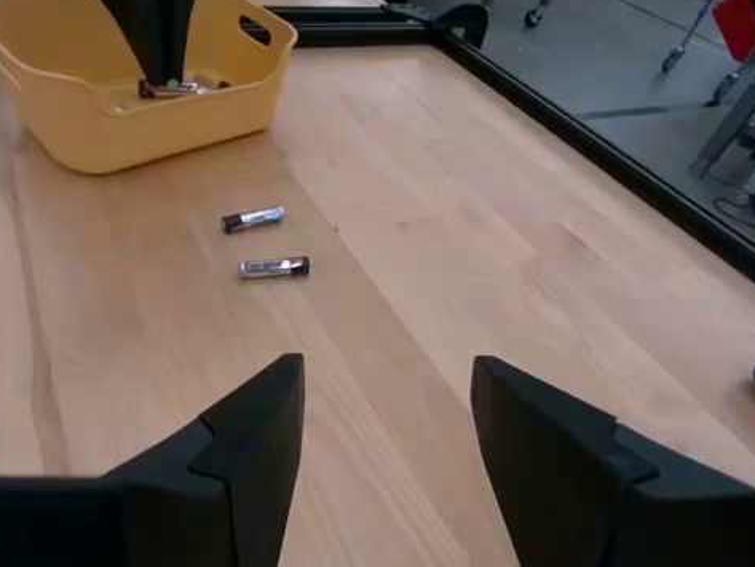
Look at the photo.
The battery at (264,216): which way does the yellow tray at (61,56) have to move to get there, right or left?
=> Right.
Up or down: which image direction moves the gripper toward the yellow tray at (61,56)?
=> Up.
Relative to where the battery at (264,216) is in the frame, is the yellow tray at (61,56) up or down?
=> Up.
